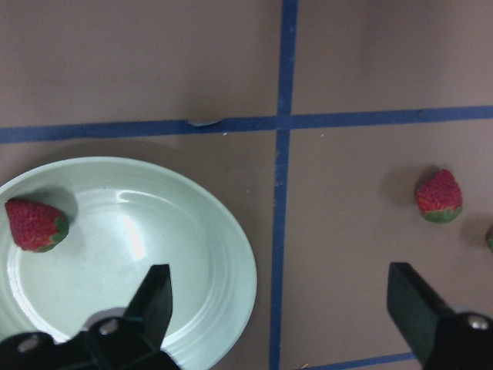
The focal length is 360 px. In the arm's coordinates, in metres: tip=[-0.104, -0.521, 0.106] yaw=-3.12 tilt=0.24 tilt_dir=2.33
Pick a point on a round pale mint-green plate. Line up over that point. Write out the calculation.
Round pale mint-green plate: at (137, 215)
Where the gripper would land: (247, 183)
Gap right in the image ≈ -0.077 m
Gap up in the image ≈ -0.014 m
Image right, in the arm's axes = (cos(yaw), sin(yaw)) = (cos(-3.12), sin(-3.12)) = (-1.000, -0.022)
Image up, in the arm's axes = (-sin(yaw), cos(yaw)) = (0.022, -1.000)
Move = gap right * image right + gap up * image up = -0.077 * (-1.000, -0.022) + (-0.014) * (0.022, -1.000) = (0.077, 0.016) m
Goal = tip + move = (-0.104, -0.521) + (0.077, 0.016) = (-0.027, -0.505) m
Distance to move = sqrt(0.077^2 + 0.016^2) = 0.079 m
Lined up before the move (within 0.02 m)? 0.079 >= 0.02, so no
